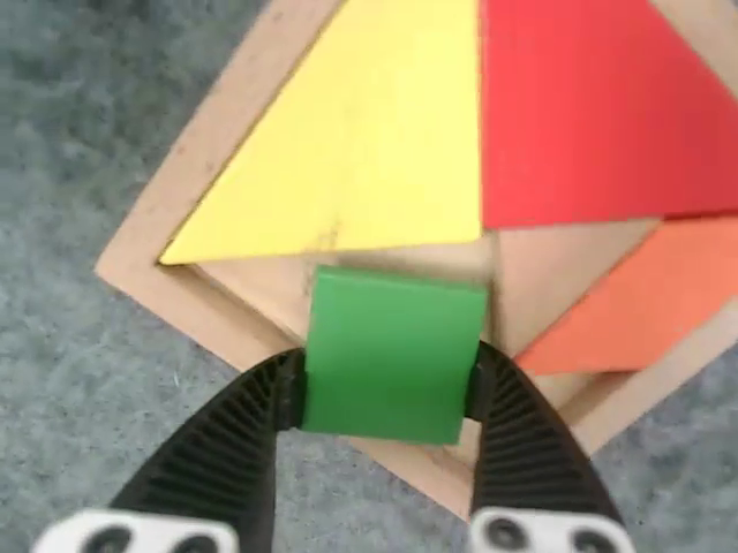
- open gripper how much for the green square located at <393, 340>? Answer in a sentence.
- A gripper closing on the green square located at <393, 340> needs an opening of about 0.035 meters.
